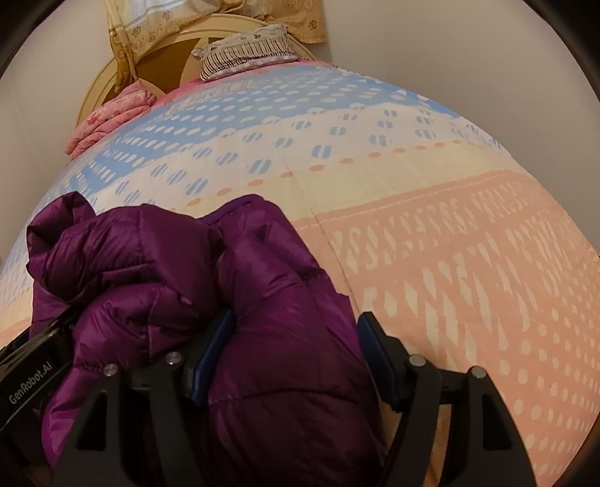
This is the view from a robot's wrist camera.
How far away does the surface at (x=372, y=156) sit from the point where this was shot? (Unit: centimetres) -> 22.6cm.
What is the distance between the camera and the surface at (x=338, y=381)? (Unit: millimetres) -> I'd say 80mm.
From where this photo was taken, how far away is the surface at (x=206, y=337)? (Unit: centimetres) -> It's roughly 8.7cm from the lens.
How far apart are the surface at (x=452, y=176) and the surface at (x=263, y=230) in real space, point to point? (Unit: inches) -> 8.3in
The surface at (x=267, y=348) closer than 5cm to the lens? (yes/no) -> no
